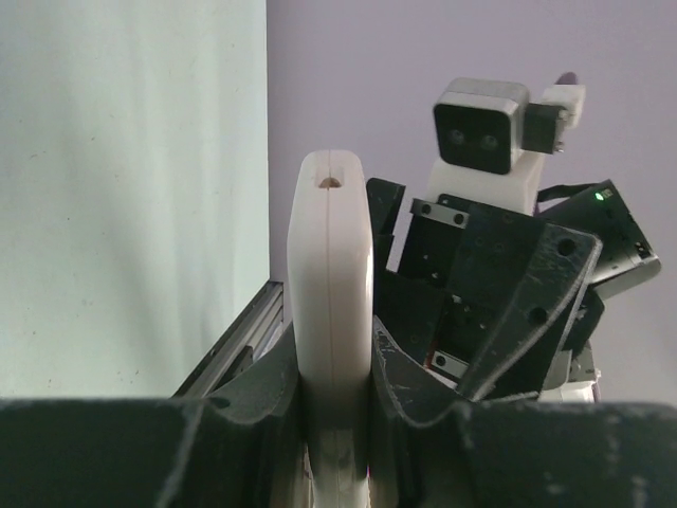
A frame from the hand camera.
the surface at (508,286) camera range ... 20cm
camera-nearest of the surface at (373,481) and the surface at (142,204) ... the surface at (373,481)
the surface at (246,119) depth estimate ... 54cm
